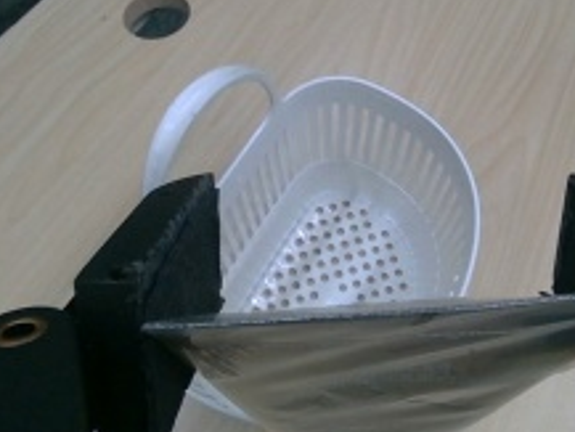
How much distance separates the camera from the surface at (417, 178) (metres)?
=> 0.304m
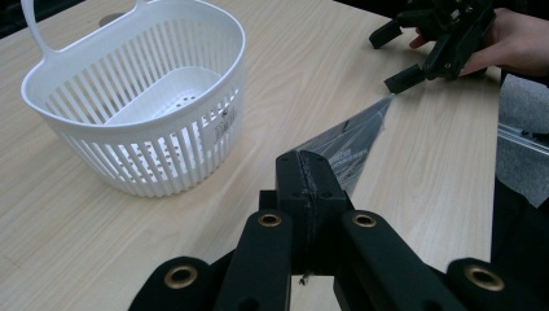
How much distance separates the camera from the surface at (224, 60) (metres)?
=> 0.279m
